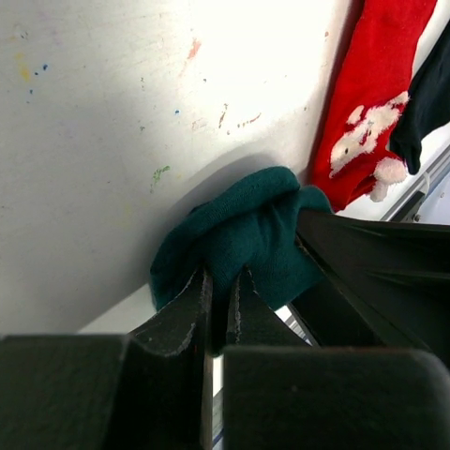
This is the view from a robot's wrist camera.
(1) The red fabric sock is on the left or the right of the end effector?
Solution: Right.
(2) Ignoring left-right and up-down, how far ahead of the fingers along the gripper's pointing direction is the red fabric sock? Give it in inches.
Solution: 3.5 in.
